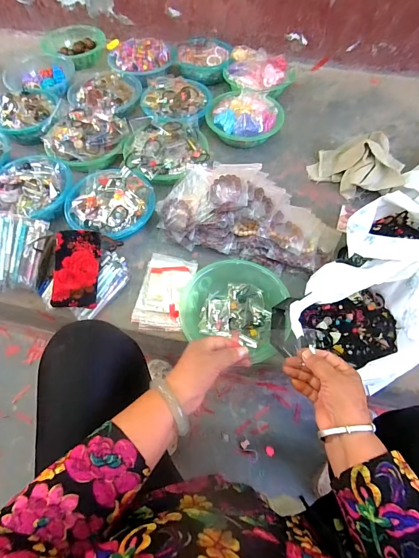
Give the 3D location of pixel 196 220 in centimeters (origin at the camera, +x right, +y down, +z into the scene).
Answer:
(-3.2, -14.5, 80.3)

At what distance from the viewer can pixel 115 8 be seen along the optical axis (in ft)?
4.162

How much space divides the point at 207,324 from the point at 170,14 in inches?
49.34

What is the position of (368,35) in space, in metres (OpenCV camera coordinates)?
(0.581, -0.894, 1.180)

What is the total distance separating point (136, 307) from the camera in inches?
30.02

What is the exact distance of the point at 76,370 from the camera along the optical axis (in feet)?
1.476

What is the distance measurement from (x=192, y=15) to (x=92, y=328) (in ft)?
4.384

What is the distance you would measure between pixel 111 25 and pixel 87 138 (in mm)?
754

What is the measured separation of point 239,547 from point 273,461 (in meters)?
0.590

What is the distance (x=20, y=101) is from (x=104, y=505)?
116.4cm

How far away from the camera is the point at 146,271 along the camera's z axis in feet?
2.655

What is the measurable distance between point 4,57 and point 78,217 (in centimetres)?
104.2

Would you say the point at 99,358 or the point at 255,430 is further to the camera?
the point at 255,430

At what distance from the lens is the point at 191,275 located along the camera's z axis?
0.782m

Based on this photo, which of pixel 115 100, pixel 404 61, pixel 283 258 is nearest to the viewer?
pixel 283 258

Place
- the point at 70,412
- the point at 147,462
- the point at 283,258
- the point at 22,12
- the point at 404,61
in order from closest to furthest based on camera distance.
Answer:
the point at 147,462
the point at 70,412
the point at 283,258
the point at 404,61
the point at 22,12

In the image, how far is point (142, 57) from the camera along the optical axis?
113.4 cm

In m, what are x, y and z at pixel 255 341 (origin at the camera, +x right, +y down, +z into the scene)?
(0.102, 0.138, 0.704)

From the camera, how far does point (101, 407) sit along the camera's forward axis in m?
0.467

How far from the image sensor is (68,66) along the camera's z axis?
3.820ft

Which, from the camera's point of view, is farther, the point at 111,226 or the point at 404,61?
the point at 404,61

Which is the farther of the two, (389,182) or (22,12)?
(22,12)

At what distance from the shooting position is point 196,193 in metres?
0.797
